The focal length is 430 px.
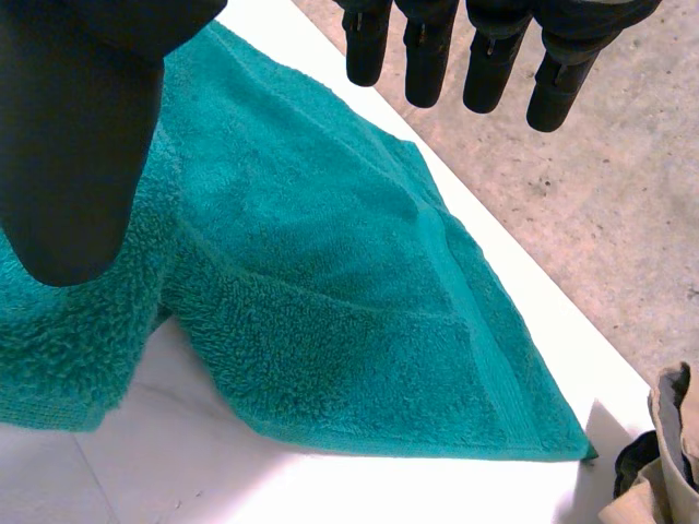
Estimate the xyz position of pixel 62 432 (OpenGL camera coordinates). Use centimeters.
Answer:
(-8.6, -5.3, -13.0)

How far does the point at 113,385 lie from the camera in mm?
108

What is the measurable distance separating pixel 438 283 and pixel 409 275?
30 mm

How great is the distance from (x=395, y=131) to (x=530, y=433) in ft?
1.351

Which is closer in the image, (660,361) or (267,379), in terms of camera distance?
(267,379)

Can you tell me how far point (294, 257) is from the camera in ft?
0.793

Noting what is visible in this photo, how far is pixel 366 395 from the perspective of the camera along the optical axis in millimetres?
205

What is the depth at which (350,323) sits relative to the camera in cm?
22.0

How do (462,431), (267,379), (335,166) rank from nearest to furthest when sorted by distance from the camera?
1. (267,379)
2. (462,431)
3. (335,166)

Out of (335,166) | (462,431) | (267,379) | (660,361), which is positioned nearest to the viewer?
(267,379)

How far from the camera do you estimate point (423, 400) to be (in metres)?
0.229

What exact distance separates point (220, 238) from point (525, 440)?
21.9 centimetres

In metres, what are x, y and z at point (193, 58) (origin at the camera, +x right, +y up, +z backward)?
(-0.112, 0.148, -0.316)

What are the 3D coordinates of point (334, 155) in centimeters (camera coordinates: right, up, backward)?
(-0.9, 8.2, -34.5)

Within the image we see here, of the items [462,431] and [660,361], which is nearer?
[462,431]

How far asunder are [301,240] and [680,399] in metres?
0.272

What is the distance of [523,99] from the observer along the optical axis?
53.9 centimetres

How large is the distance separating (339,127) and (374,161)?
0.046 meters

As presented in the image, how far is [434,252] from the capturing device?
339 millimetres

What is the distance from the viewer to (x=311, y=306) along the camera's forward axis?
20.3 cm

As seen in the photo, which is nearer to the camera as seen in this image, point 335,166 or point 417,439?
point 417,439

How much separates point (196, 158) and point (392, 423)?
7.20 inches

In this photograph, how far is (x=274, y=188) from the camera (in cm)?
27.7
